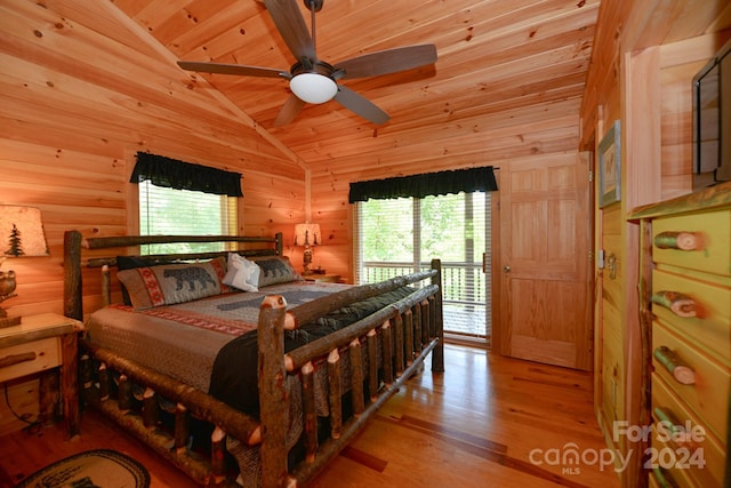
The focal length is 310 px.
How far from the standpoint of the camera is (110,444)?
1880 millimetres

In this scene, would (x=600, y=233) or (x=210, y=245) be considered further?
(x=210, y=245)

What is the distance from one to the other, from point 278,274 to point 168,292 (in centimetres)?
109

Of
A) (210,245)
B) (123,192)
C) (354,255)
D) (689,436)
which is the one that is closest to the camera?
(689,436)

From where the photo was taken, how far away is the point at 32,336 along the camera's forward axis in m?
1.70

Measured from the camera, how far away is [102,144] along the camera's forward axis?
8.20ft

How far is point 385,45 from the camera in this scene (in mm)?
2424

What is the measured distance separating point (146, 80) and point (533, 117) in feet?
12.0

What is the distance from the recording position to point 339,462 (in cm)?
172

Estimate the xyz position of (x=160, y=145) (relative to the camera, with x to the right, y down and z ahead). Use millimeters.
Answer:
(-1931, -925, 2875)

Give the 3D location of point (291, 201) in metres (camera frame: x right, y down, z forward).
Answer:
(-1.04, -0.60, 4.32)

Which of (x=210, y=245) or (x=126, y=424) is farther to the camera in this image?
(x=210, y=245)

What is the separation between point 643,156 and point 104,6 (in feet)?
12.4

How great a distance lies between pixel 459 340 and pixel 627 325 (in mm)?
2336

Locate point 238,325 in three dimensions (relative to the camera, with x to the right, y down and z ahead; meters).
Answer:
(-0.71, 0.45, 1.70)

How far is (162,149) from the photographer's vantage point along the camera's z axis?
2893mm

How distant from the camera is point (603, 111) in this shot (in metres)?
1.92

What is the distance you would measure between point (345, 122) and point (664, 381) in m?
3.45

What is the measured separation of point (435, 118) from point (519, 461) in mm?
3052

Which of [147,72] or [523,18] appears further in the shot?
[147,72]

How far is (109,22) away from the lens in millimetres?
2461

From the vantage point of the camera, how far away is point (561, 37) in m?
2.19

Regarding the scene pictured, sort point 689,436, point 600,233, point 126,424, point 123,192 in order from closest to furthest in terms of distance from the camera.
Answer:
1. point 689,436
2. point 126,424
3. point 600,233
4. point 123,192
